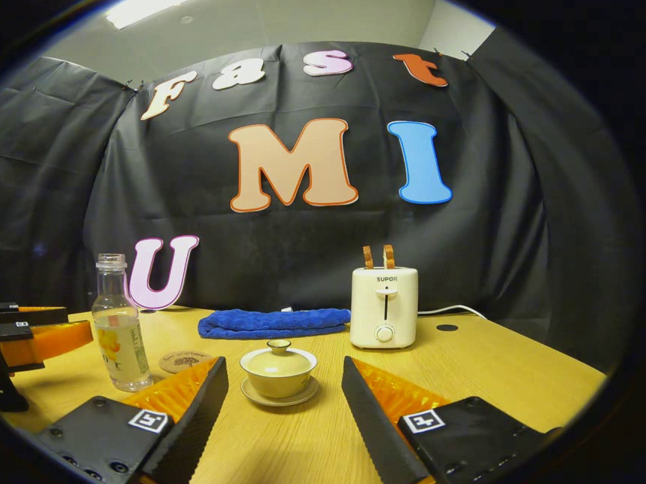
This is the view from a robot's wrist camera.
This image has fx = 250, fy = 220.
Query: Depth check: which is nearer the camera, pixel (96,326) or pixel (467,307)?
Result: Pixel (96,326) is in front.
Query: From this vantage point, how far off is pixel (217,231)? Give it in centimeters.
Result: Roughly 74.0 cm from the viewpoint.
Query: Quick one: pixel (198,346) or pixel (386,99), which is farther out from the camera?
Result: It's pixel (386,99).
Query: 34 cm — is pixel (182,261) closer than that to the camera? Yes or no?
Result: no
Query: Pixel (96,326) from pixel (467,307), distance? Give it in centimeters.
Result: Just about 82.1 cm.
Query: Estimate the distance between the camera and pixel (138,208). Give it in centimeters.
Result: That's 77.3 cm.
